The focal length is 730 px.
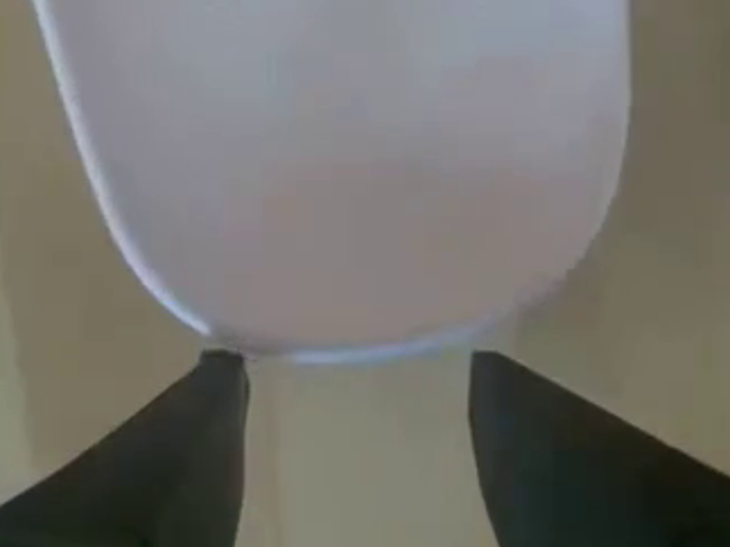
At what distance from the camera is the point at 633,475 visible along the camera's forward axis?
0.071m

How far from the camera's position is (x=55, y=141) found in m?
0.125

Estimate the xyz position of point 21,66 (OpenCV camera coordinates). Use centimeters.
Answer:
(-6.0, -3.6, 12.2)

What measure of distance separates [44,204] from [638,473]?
105mm

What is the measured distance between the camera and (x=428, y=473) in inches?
5.70

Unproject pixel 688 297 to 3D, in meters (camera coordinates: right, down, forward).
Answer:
(0.059, 0.004, 0.140)

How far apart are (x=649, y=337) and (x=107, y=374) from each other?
0.334 feet

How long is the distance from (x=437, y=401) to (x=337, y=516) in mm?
31

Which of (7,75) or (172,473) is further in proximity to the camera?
(7,75)

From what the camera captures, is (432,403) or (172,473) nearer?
(172,473)

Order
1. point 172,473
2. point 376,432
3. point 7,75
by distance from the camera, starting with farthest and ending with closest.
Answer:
1. point 376,432
2. point 7,75
3. point 172,473

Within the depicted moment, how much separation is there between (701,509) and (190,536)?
0.047 meters

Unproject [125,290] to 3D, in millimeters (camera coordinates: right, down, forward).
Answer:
(-44, 3, 132)

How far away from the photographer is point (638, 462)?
7.4 cm

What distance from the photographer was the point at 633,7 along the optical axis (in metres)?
0.128

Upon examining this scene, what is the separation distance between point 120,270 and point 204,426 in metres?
0.062

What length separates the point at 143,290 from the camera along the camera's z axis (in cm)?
13.2

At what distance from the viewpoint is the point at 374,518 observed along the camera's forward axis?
0.146 m

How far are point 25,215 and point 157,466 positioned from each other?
77 mm

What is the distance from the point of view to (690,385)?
0.144m

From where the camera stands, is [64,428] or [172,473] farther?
[64,428]

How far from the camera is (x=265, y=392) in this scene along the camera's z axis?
0.138 m

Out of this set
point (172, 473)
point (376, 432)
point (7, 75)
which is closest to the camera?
point (172, 473)
